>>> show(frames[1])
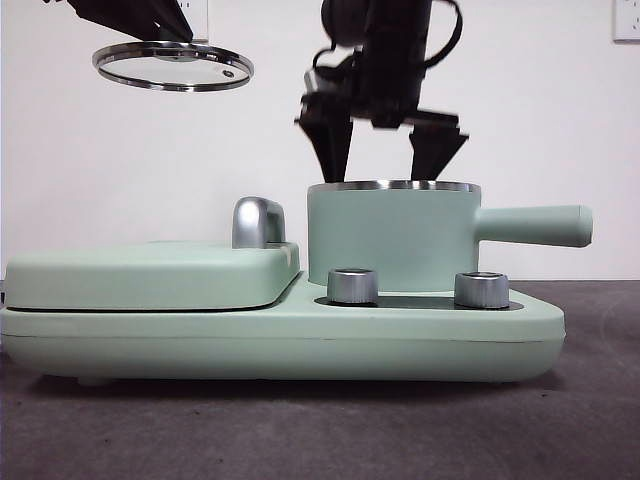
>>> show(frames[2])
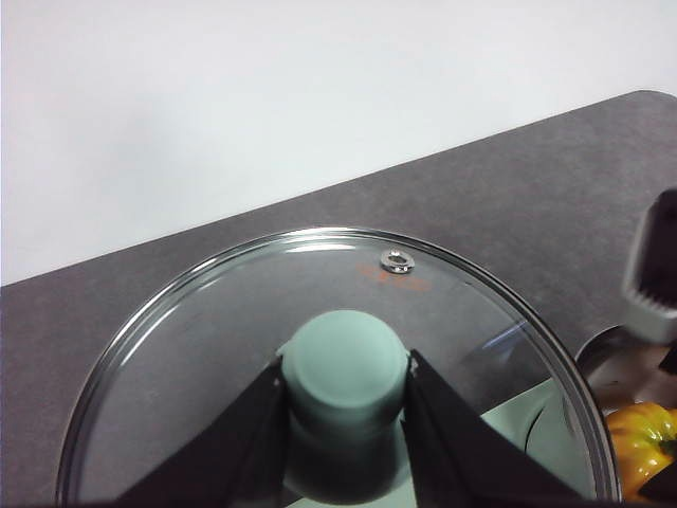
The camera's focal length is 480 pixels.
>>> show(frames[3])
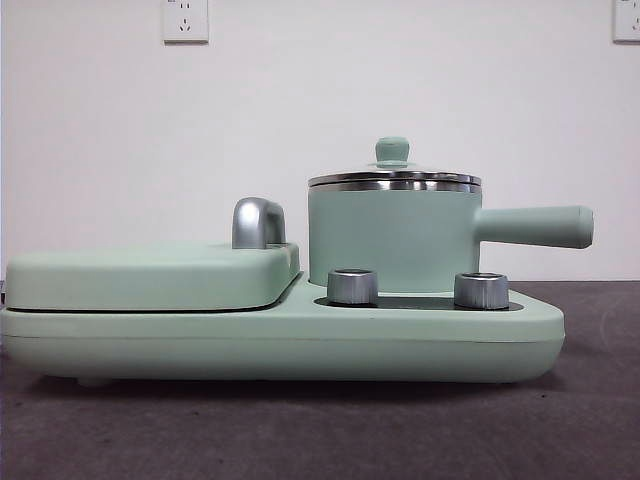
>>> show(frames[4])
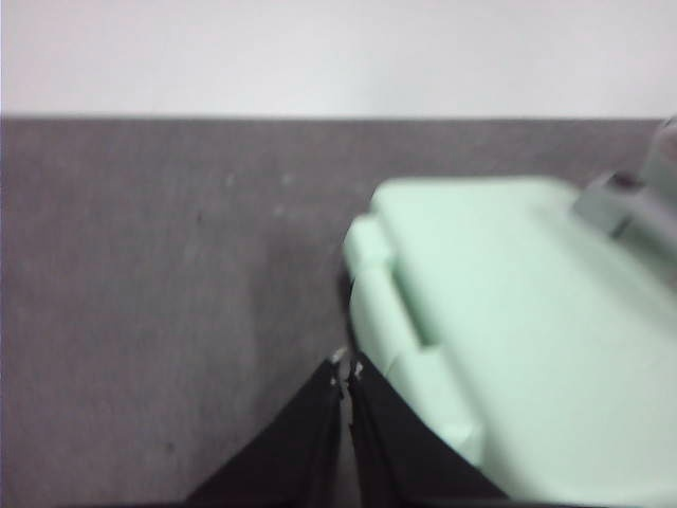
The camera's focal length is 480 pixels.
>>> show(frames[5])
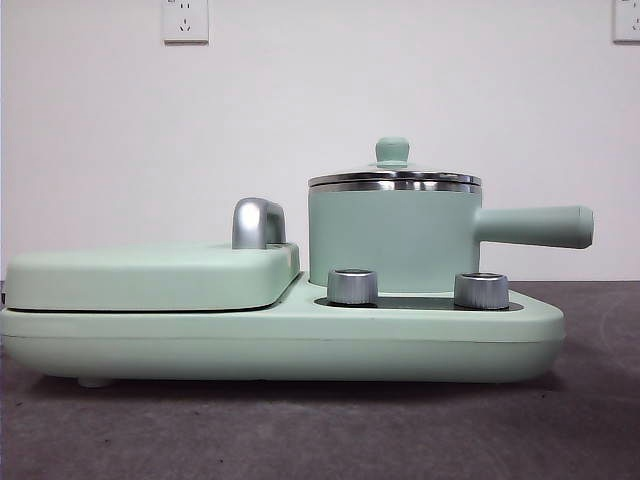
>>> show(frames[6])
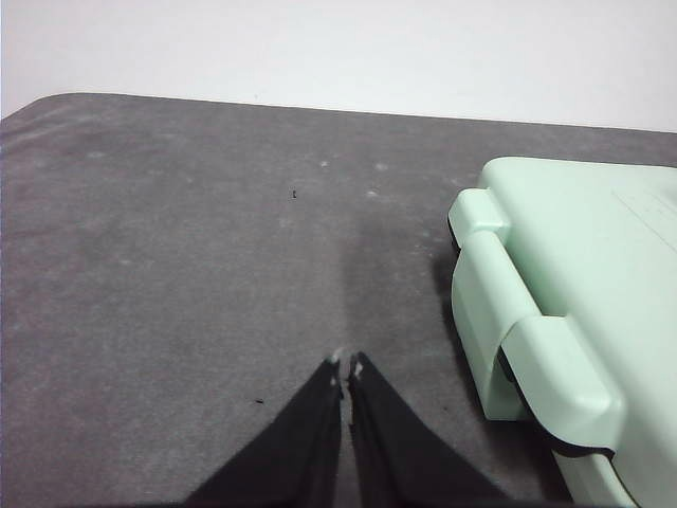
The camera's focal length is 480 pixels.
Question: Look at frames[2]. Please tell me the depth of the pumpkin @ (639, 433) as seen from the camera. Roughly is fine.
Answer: approx. 294mm

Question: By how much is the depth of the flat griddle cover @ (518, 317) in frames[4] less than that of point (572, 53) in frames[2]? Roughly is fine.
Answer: 486mm

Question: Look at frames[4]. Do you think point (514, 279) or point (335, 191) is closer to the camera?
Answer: point (514, 279)

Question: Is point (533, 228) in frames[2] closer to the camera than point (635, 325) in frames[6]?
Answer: no

